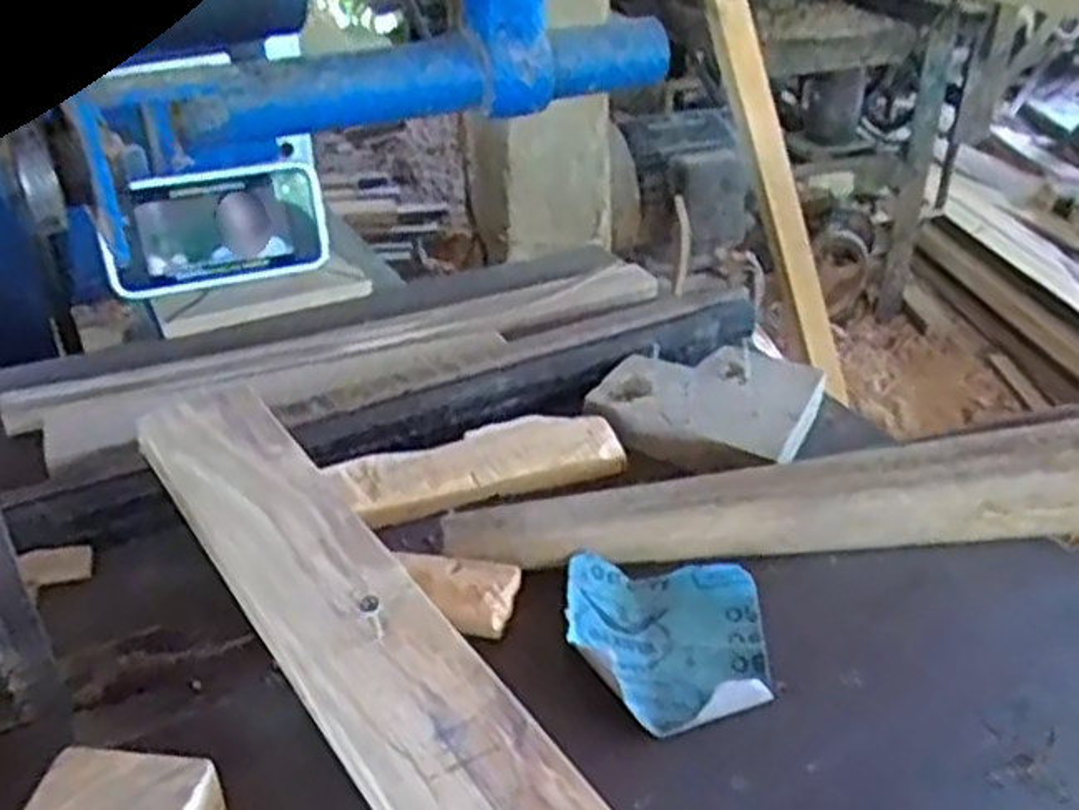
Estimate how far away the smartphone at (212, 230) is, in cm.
72.0
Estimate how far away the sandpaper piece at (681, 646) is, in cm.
43.6
